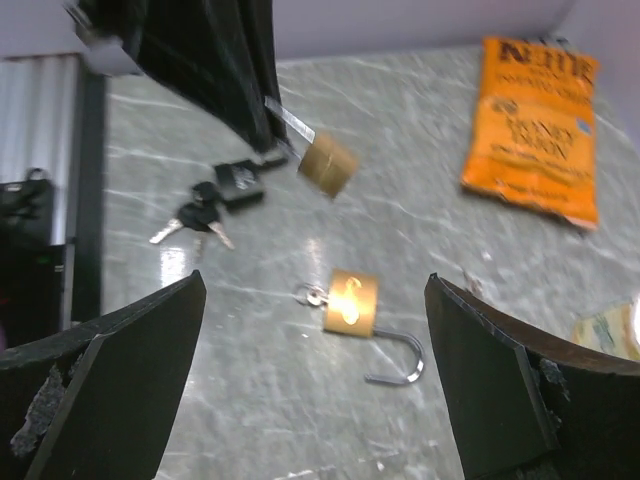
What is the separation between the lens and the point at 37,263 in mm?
412

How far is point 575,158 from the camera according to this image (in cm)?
49.8

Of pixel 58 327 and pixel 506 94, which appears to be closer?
pixel 58 327

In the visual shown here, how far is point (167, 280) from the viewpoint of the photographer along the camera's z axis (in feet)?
1.396

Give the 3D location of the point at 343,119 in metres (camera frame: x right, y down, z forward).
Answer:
(0.022, -0.158, 0.527)

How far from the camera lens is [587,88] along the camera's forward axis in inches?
21.19

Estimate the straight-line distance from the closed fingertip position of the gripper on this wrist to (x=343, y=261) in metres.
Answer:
0.302

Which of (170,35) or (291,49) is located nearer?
(170,35)

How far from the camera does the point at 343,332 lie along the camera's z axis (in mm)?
405

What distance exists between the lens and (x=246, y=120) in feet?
0.662

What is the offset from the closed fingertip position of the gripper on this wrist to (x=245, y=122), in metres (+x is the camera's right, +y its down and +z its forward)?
(-0.037, -0.078, 0.054)

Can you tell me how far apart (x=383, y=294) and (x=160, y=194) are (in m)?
0.285

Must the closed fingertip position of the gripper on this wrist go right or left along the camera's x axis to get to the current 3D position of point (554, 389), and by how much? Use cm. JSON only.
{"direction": "right", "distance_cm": 4.3}

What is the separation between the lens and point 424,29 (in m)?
0.591

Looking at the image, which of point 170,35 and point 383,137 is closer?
point 170,35

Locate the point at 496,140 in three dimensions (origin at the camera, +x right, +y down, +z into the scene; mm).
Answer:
(215, -123, 497)

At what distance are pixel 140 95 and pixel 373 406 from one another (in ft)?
1.573

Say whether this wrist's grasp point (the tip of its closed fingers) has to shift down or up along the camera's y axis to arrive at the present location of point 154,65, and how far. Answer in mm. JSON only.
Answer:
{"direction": "up", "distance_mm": 102}

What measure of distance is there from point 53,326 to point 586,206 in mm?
613

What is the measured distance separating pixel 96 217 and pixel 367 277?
0.318m

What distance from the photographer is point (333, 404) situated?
1.282ft

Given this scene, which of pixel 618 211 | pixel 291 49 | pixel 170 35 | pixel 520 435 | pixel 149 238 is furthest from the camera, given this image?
pixel 291 49

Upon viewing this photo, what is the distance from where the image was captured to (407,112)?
0.540m

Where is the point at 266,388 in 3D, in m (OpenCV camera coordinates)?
(-0.061, 0.150, 0.392)

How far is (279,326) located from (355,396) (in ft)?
0.345

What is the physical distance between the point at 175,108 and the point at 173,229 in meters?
0.175

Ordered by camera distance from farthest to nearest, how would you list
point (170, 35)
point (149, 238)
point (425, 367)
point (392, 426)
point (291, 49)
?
point (291, 49), point (149, 238), point (425, 367), point (392, 426), point (170, 35)
